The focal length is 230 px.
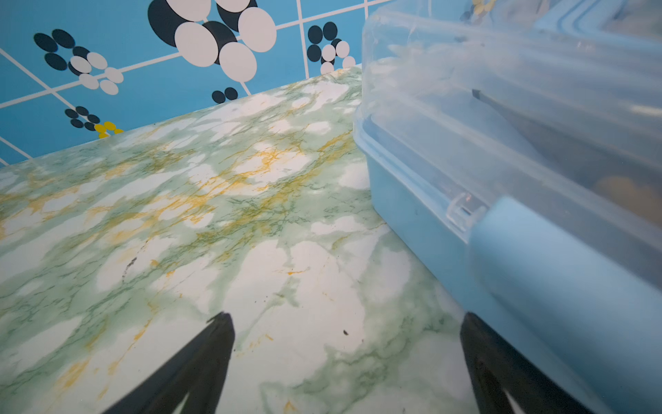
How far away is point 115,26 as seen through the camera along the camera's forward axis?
12.34 inches

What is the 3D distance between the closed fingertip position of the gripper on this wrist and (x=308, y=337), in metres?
0.059

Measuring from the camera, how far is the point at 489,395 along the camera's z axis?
3.09 inches

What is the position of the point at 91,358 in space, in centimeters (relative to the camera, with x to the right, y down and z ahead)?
(-16.4, 10.0, 14.9)

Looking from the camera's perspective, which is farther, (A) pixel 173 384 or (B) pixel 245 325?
(B) pixel 245 325

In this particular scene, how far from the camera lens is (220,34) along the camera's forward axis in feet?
1.147

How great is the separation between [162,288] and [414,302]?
0.183 metres

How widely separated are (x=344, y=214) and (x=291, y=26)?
0.328 meters

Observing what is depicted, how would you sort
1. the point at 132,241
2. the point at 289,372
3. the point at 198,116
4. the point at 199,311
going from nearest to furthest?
the point at 289,372 → the point at 199,311 → the point at 132,241 → the point at 198,116

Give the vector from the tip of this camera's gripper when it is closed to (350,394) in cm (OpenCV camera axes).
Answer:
(0.3, 4.7, 2.6)

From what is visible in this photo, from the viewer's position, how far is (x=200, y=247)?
193mm

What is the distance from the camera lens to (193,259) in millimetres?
187

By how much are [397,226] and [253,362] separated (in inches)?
4.67

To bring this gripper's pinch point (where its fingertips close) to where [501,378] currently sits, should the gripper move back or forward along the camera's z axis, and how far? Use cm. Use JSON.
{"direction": "back", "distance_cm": 2.4}

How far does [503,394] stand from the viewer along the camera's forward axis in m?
0.078

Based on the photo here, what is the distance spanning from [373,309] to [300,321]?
1.82 inches

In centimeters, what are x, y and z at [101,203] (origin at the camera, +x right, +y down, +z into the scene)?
(-26.4, 1.2, 24.9)

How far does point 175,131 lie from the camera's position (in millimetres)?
333

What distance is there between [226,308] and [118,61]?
39.6 cm

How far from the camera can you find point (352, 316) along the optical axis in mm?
143

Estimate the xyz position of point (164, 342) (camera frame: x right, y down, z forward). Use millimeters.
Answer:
(-118, 91, 149)

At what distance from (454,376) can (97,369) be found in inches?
8.37

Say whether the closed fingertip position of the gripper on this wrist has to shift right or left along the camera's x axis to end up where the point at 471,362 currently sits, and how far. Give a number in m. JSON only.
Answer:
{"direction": "right", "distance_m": 0.048}

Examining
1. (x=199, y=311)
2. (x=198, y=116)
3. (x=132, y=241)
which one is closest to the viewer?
(x=199, y=311)

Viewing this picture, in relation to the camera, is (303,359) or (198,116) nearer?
(303,359)

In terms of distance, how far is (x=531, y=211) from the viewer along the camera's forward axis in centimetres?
6.5

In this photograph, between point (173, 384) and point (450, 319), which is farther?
point (450, 319)
